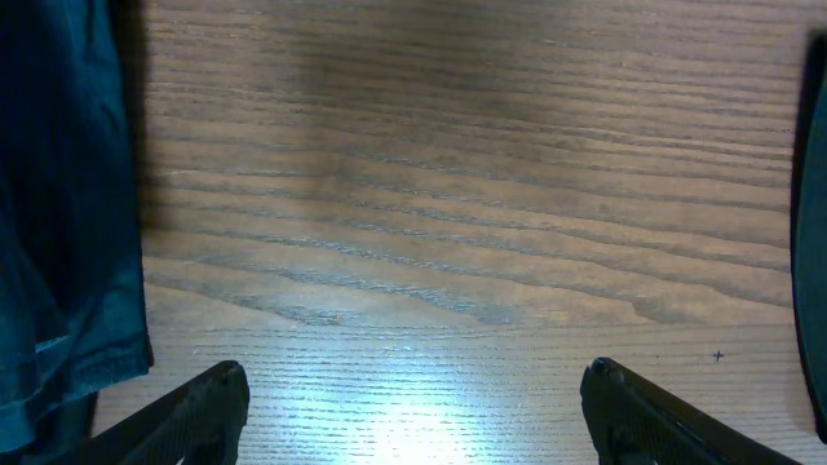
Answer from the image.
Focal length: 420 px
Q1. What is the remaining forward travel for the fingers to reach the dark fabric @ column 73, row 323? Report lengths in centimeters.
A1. approx. 5.9 cm

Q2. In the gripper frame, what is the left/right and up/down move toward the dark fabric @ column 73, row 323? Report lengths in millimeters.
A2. 134 mm to the left, 31 mm down

